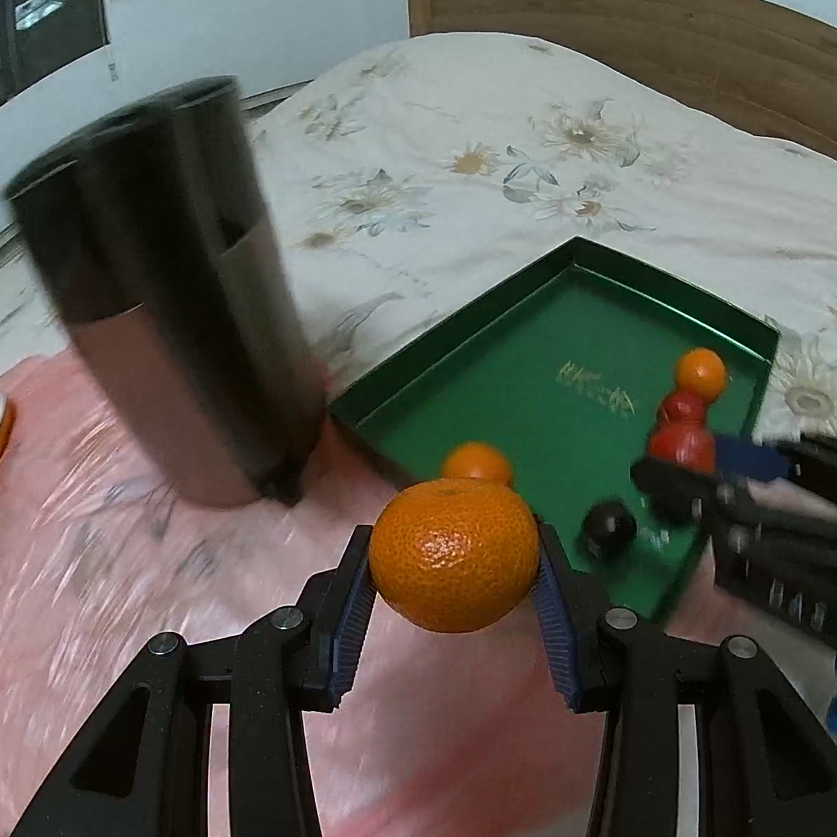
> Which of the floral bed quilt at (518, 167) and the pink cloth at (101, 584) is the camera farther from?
floral bed quilt
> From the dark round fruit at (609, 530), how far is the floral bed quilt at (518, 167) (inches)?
21
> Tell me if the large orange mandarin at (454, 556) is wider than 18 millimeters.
yes
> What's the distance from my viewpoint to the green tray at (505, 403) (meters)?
0.28
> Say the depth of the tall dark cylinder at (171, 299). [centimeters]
14
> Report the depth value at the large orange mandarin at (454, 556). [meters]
0.09
